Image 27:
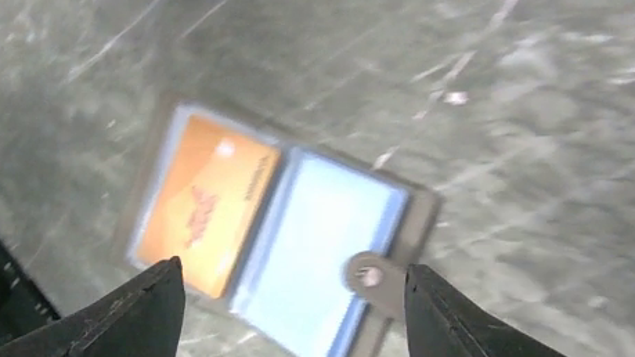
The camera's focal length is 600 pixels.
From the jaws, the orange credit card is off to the left as seen in the photo.
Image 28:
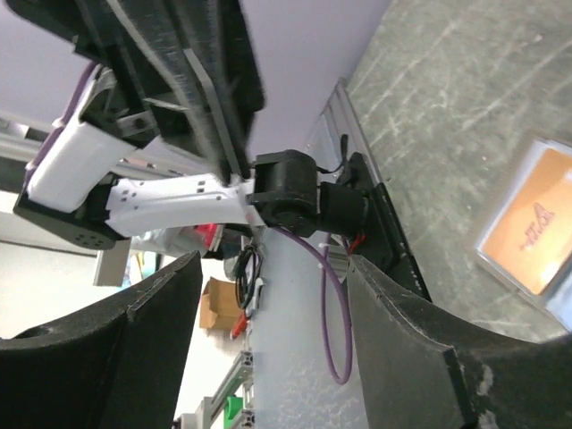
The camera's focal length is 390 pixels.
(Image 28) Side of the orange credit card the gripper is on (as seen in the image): left
